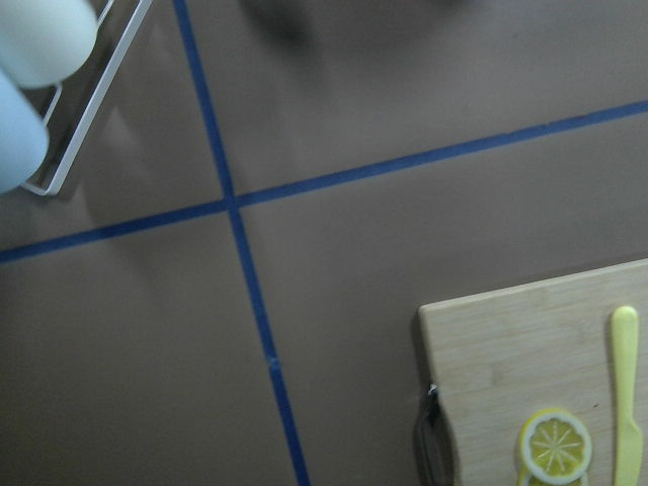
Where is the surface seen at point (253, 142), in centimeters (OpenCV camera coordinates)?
(-5.7, -8.3, 38.0)

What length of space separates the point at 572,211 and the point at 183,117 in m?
0.328

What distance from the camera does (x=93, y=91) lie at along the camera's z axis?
1.221 ft

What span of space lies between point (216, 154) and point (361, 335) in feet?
0.619

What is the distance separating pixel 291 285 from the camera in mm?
384

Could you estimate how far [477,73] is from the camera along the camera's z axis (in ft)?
1.267

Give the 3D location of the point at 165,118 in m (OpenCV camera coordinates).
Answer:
(-0.127, -0.101, 0.376)

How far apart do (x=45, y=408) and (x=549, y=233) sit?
1.427ft

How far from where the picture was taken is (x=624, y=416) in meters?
0.375

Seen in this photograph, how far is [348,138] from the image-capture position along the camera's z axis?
383 millimetres

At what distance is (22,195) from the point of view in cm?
37.2

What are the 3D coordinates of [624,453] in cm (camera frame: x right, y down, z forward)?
(24.1, 16.7, 37.6)

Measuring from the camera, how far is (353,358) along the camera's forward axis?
1.269 ft

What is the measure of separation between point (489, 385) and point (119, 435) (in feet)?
0.983

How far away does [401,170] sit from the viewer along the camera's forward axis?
0.386 meters

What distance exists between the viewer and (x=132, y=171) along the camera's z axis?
37.6 centimetres

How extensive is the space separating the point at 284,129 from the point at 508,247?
0.209m

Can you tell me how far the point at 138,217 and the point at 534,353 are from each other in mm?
334
